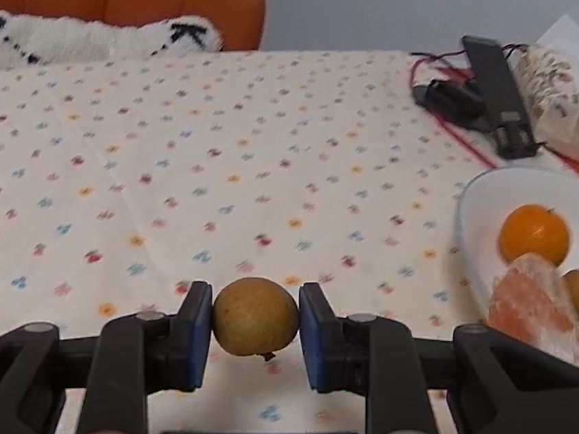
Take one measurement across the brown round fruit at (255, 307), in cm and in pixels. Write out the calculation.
Real span ≈ 2.2 cm
Endpoints: (255, 277), (255, 354)
Span in the image = 354 − 277 = 77 px
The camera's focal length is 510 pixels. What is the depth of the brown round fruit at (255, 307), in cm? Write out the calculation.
Distance = focal length × real span / span in the image = 510 × 2.2 / 77 = 14.6 cm
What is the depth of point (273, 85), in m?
0.439
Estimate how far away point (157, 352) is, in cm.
10.2
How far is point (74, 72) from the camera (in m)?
0.399
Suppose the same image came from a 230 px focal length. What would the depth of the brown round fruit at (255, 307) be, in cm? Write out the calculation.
Distance = focal length × real span / span in the image = 230 × 2.2 / 77 = 6.6 cm
